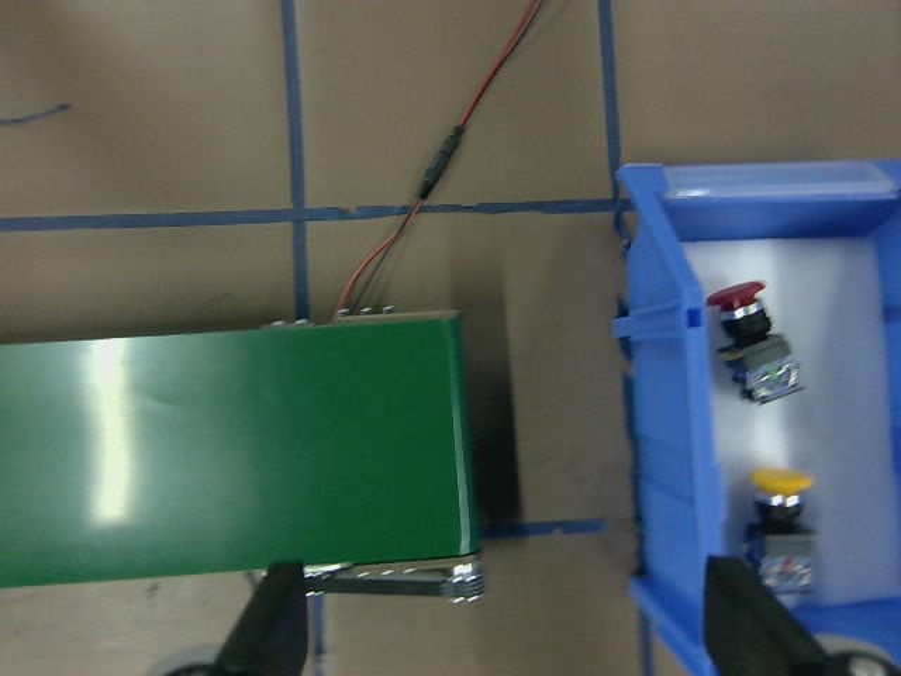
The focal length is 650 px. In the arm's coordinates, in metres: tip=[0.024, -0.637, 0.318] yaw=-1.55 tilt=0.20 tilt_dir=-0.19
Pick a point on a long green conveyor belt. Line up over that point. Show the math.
Long green conveyor belt: pixel (225, 452)
Going straight down, the gripper lands at: (458, 465)
Gap right in the picture ≈ -0.144 m
Gap up in the picture ≈ 0.012 m
Picture right, in the arm's axes = (cos(yaw), sin(yaw)) = (cos(-1.55), sin(-1.55)) = (0.021, -1.000)
Picture up, in the arm's axes = (-sin(yaw), cos(yaw)) = (1.000, 0.021)
Move = gap right · picture right + gap up · picture up = -0.144 · (0.021, -1.000) + 0.012 · (1.000, 0.021) = (0.009, 0.144) m
New position = tip + move = (0.024, -0.637) + (0.009, 0.144) = (0.033, -0.493) m
Length of the move = √(0.009² + 0.144²) = 0.144 m
Lined up before moving (within 0.02 m)? 0.144 ≥ 0.02, so no
